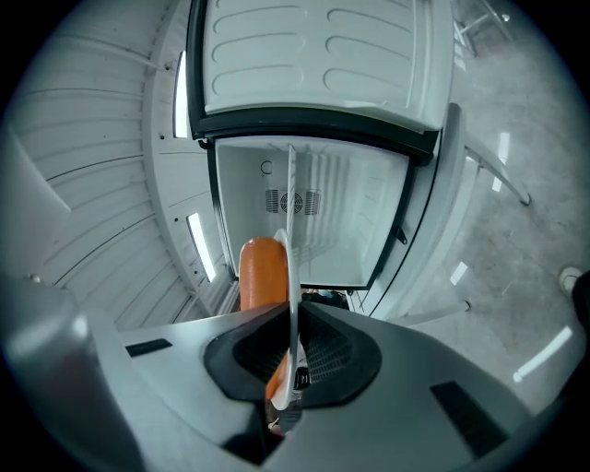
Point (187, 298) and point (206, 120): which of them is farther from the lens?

Point (187, 298) is further away.

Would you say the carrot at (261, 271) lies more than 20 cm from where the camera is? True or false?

False

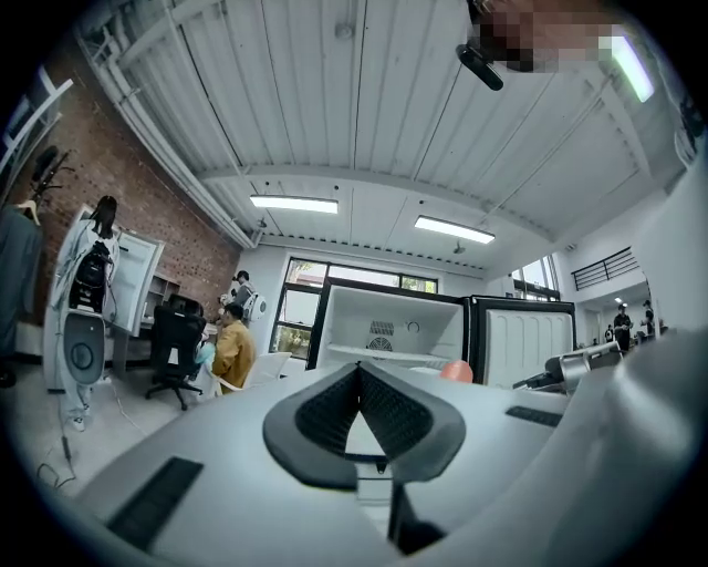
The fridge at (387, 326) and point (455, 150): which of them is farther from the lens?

Point (455, 150) is further away.

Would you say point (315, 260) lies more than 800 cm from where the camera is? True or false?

False

